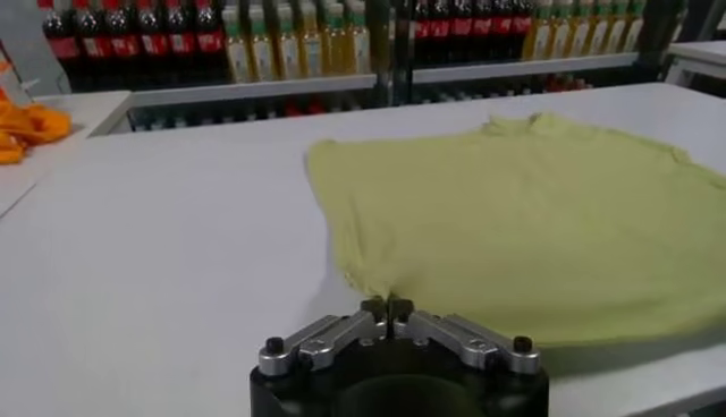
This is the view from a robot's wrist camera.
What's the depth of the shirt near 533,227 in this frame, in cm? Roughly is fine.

40 centimeters

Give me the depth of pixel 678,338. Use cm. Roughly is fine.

29 centimeters

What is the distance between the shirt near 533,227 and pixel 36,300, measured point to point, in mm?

485 millimeters

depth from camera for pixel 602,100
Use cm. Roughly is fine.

75 centimeters

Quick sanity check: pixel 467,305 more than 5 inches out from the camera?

Yes

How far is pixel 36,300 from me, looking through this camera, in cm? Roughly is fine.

33 centimeters

